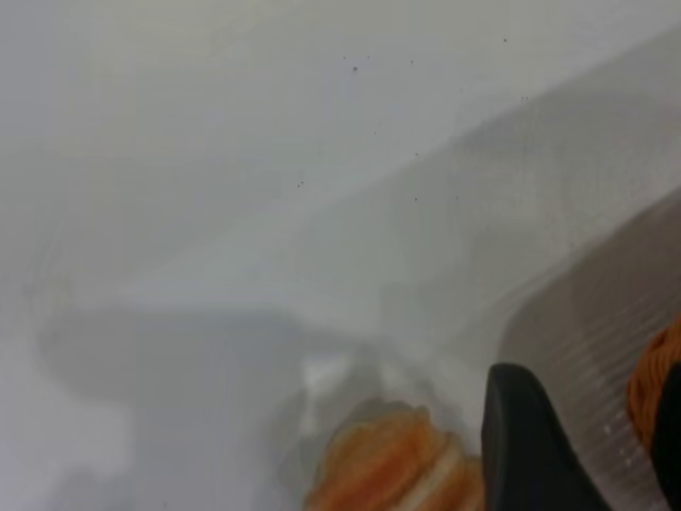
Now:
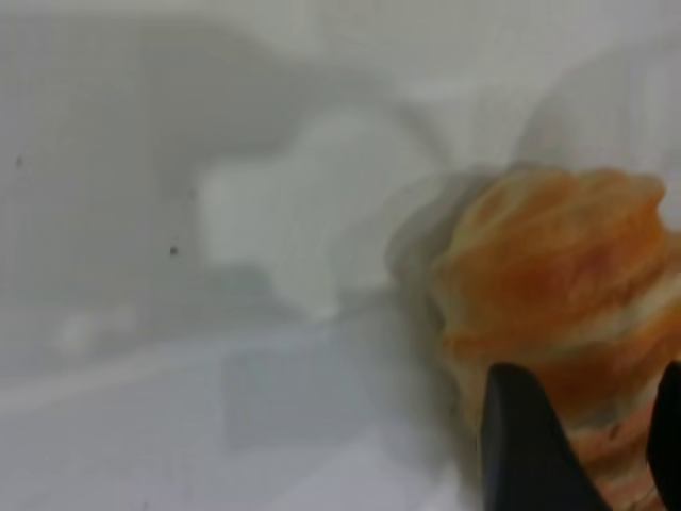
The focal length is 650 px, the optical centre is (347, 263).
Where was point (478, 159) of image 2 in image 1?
[349, 413]
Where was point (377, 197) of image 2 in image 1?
[287, 460]
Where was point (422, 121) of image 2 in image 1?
[304, 405]
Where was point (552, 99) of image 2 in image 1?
[389, 358]
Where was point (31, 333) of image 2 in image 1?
out of view
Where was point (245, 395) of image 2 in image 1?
out of view
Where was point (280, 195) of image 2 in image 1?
[225, 480]
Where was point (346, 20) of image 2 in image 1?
[239, 369]
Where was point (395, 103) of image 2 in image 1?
[282, 401]
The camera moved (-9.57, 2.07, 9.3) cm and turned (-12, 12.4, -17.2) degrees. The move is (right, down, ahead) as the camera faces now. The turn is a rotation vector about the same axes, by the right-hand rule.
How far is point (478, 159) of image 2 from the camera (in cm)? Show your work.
Same point in image 1: (349, 413)
Lens distortion: small
Corrected for the turn = (349, 413) rotated by (12, -12.4, 17.2) degrees = (185, 251)
Shift in x = 185 - 478 = -293 px
Pixels from centre = 185 - 347 = -162 px
Depth = (focal length * move right - pixels from centre * move ahead) / shift = (650 * (-9.57) - (-162) * 9.3) / (-293) = (-6220.5 - (-1506.6)) / (-293) = -4713.9 / (-293) = 16.1 cm
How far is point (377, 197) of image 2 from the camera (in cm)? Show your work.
Same point in image 1: (287, 460)
Lens distortion: small
Corrected for the turn = (287, 460) rotated by (12, -12.4, 17.2) degrees = (109, 278)
Shift in x = 109 - 377 = -268 px
Pixels from centre = 109 - 347 = -238 px
Depth = (focal length * move right - pixels from centre * move ahead) / shift = (650 * (-9.57) - (-238) * 9.3) / (-268) = (-6220.5 - (-2213.4)) / (-268) = -4007.1 / (-268) = 15.0 cm
